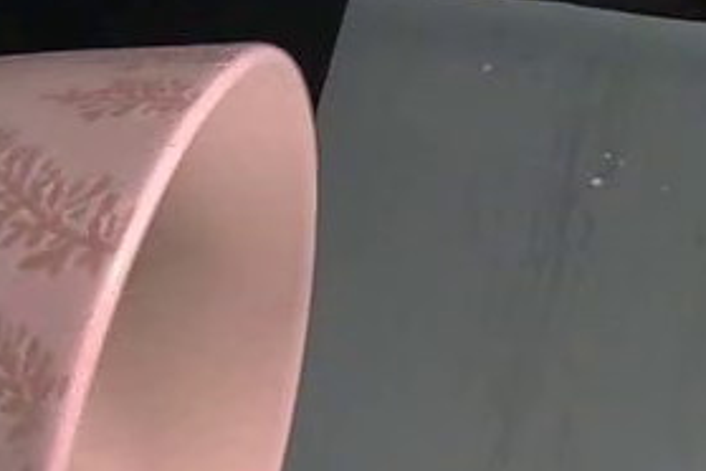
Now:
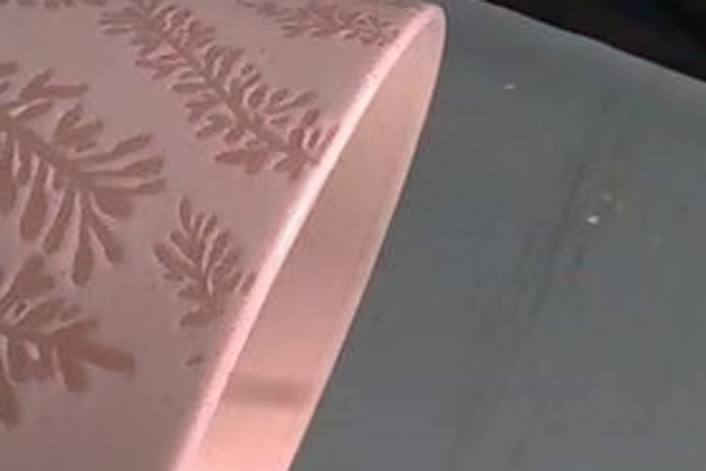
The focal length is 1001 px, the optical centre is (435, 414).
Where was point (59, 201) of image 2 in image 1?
out of view
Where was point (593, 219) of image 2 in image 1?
[597, 181]
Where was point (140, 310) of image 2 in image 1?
out of view
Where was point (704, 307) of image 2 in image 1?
out of view
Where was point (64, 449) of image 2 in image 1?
out of view
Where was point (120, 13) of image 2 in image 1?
out of view
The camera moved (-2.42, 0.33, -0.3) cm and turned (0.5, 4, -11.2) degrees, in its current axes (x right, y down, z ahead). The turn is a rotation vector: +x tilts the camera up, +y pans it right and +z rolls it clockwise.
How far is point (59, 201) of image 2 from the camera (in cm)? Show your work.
In image 1: out of view, so can't triangulate
Depth ≈ 10.4 cm
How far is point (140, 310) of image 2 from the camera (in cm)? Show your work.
In image 1: out of view, so can't triangulate
Depth ≈ 10.0 cm
